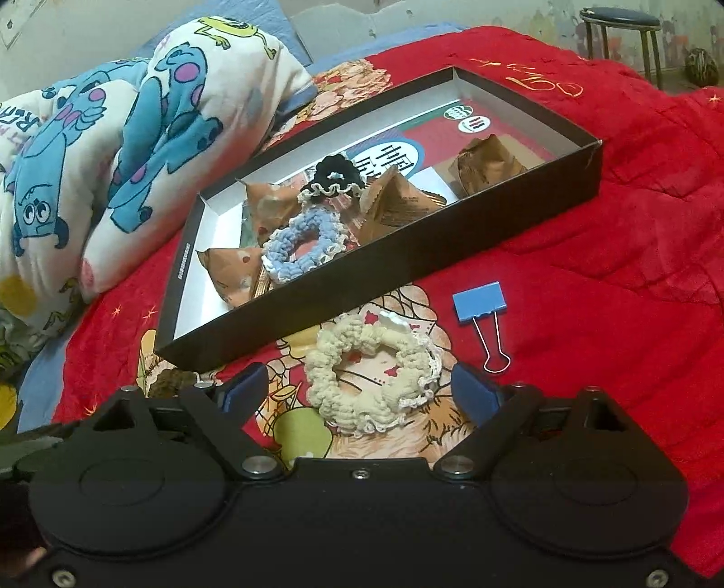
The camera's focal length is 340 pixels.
What's the z-distance of the blue binder clip from the camera? Roughly is fine.
Somewhere near 159 mm.

what's the real distance the red cartoon-print blanket @ column 614, row 288 to the cream scrunchie @ column 380, row 409
Roughly is fine.
Estimated: 131 mm.

Edge to edge, how wide is the cream scrunchie? Roughly is fine.
About 60 mm, judging by the image.

Checking: how far is the cream scrunchie from my camera right now? Roughly is fine.
It's 143 mm away.

